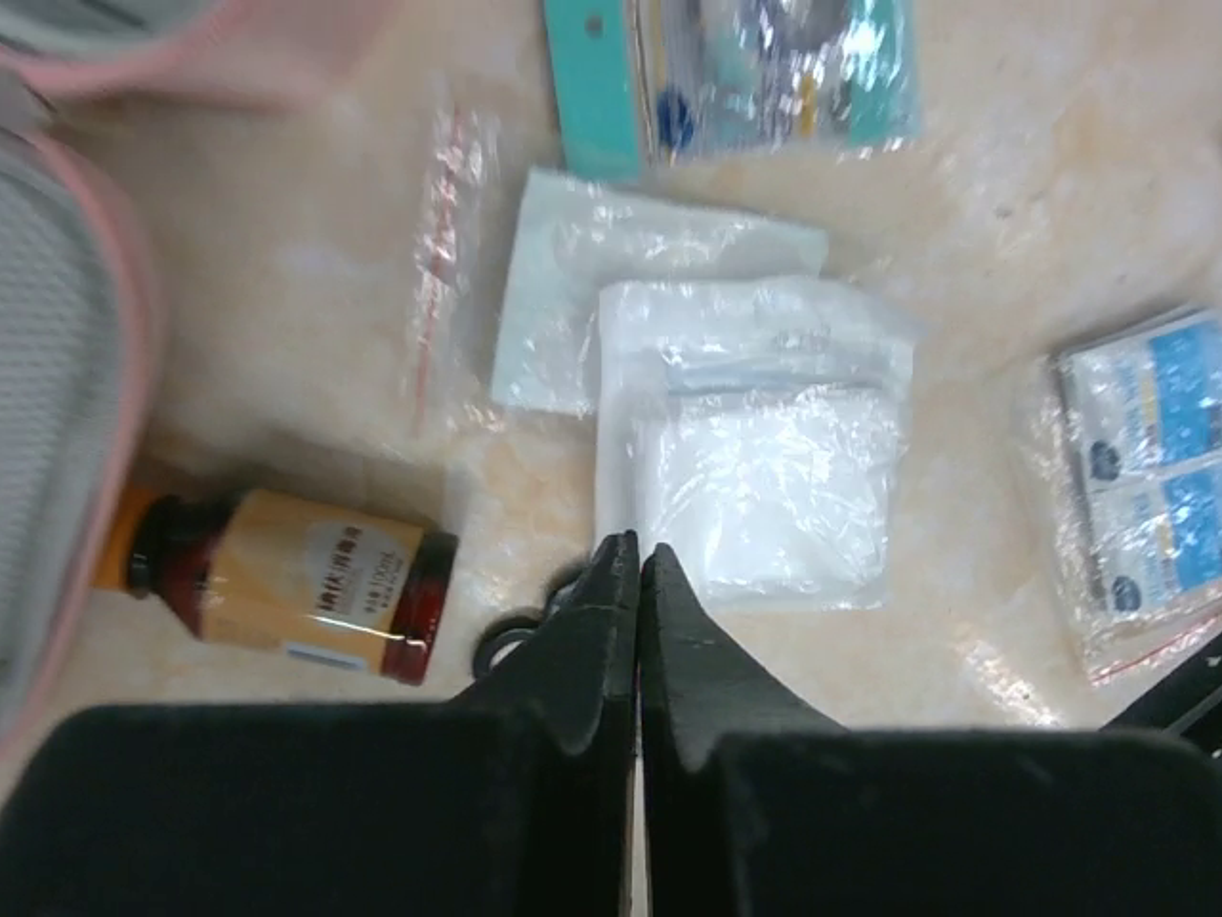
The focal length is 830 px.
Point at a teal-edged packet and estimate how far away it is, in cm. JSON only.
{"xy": [692, 77], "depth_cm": 22.0}
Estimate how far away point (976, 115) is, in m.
0.235
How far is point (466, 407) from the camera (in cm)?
24.7
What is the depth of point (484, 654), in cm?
26.9
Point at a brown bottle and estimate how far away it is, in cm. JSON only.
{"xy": [310, 581], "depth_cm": 21.4}
